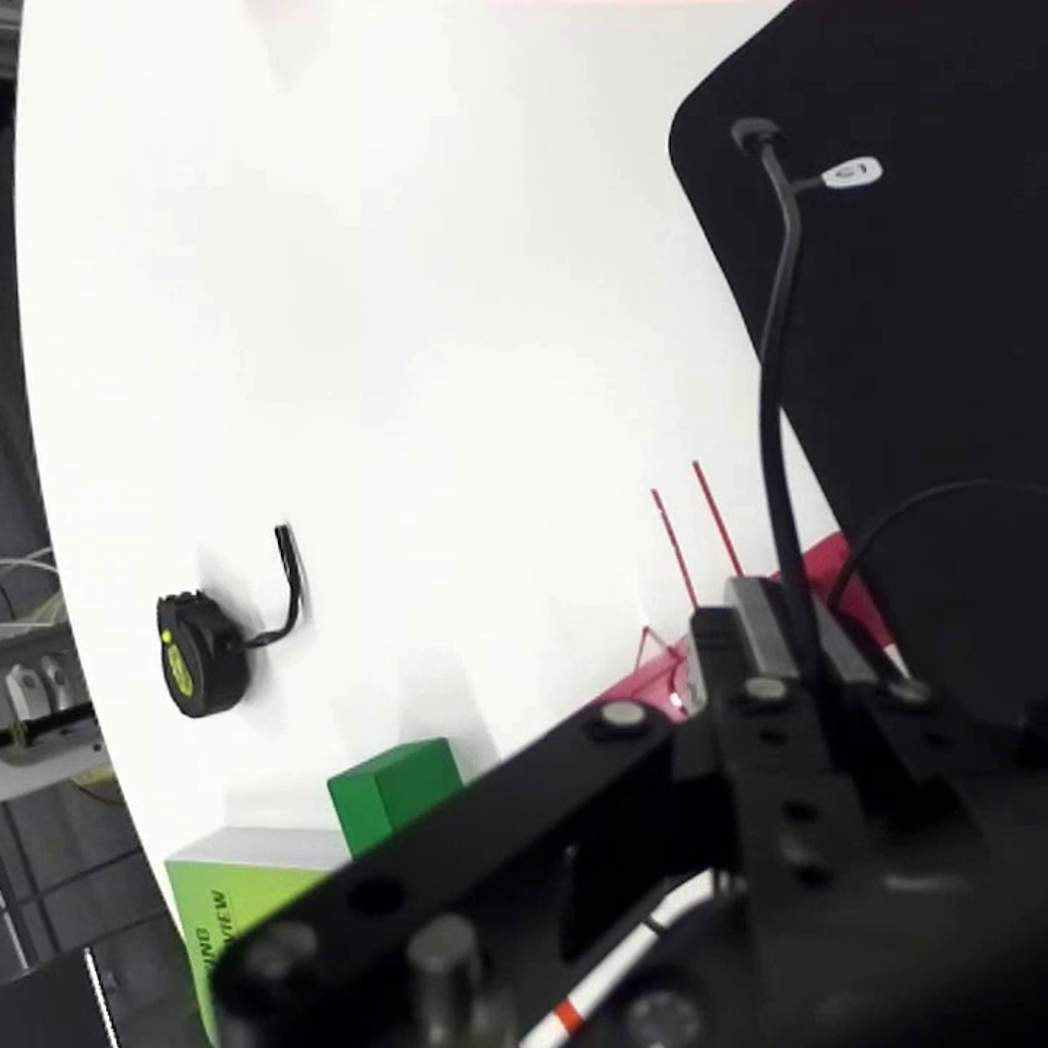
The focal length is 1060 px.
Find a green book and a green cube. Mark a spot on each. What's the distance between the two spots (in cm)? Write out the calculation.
Green book: pixel (240, 871), depth ≈ 71.2 cm
Green cube: pixel (396, 783), depth ≈ 56.7 cm
Difference across the image ≈ 16.2 cm
Depth difference = 71.2 - 56.7 = 14.5 cm
Straight-line distance = √(difference across the image² + depth difference²) = √(16.2² + 14.5²) = 21.7 cm
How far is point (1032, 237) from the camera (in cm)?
31.6
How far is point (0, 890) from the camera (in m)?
3.753
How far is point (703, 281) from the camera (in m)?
0.402
